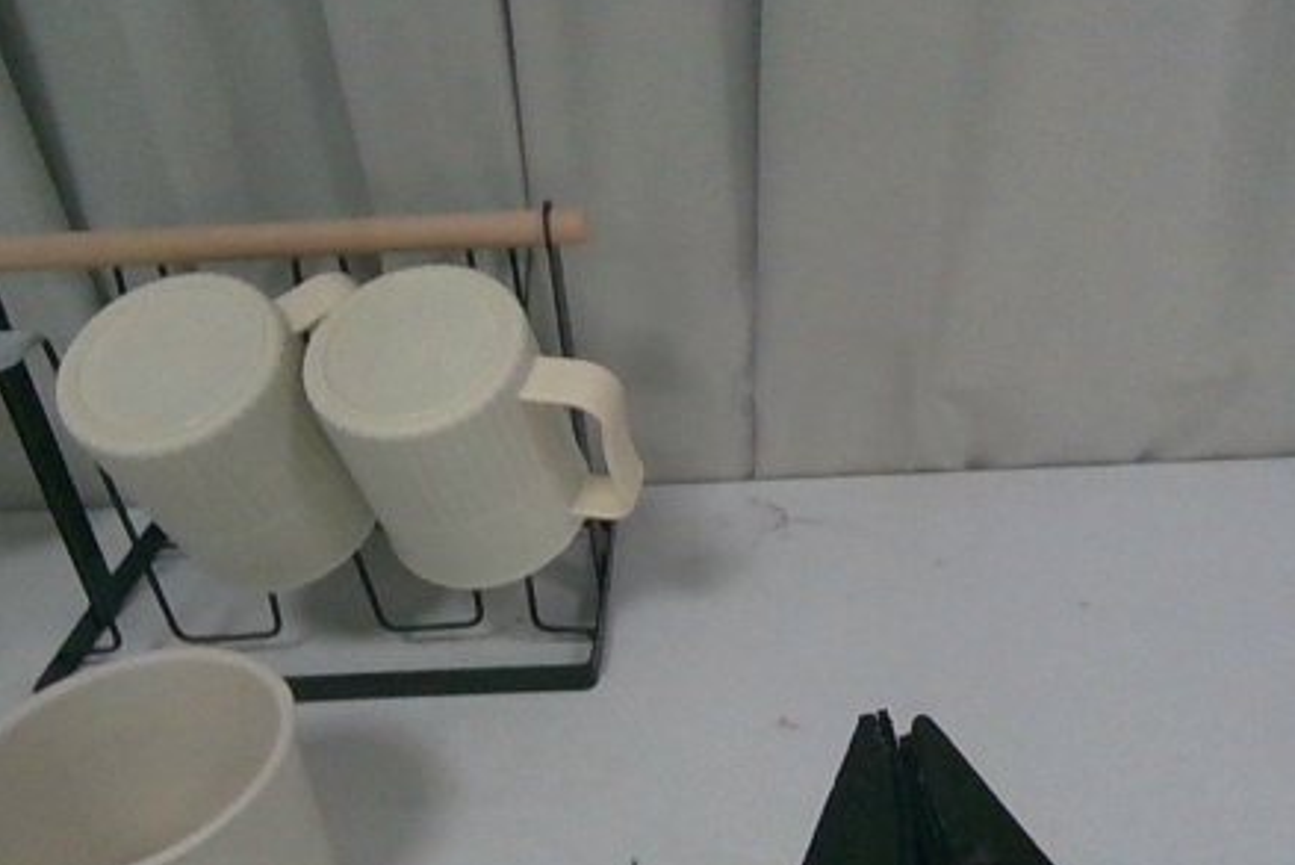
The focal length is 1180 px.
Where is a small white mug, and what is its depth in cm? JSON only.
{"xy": [178, 385], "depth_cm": 37.8}
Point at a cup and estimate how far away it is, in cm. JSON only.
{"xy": [134, 828], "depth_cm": 37.8}
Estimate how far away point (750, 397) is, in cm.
57.3
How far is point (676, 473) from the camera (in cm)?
60.3
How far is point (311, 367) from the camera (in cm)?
38.6
